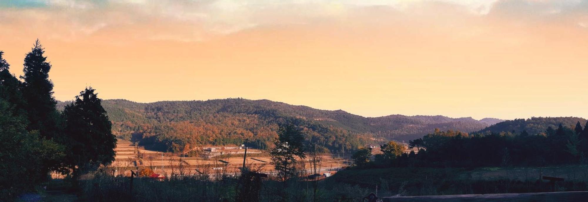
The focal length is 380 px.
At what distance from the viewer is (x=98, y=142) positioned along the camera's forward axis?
83.5ft

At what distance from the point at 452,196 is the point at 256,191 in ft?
20.0

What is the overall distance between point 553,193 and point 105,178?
50.3 feet

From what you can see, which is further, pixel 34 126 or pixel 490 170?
pixel 490 170

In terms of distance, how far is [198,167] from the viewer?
1327cm

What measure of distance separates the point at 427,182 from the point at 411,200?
33044 millimetres

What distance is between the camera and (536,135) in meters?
57.3

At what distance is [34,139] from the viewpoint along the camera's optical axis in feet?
58.3

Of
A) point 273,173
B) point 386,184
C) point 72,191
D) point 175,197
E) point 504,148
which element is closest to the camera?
point 175,197

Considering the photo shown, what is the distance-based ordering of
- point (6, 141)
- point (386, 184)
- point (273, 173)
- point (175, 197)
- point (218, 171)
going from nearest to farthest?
point (175, 197) → point (218, 171) → point (6, 141) → point (386, 184) → point (273, 173)

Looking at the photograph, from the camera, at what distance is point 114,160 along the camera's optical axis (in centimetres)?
2577

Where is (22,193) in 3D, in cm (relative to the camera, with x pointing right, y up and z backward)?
(-1187, -404, -1680)

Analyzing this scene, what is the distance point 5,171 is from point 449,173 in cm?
3973

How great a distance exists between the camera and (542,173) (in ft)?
125

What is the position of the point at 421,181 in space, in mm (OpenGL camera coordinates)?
(11955, -7570, -36094)

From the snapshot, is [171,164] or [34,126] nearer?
[171,164]

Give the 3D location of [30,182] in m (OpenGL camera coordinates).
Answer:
(-12.08, -3.73, -17.64)

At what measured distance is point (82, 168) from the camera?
2106 cm

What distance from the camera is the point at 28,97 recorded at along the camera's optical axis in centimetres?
2197

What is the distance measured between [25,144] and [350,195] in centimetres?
1323

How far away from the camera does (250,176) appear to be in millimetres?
7844

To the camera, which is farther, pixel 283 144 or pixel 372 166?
pixel 372 166

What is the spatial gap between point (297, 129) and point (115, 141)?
15.0 meters
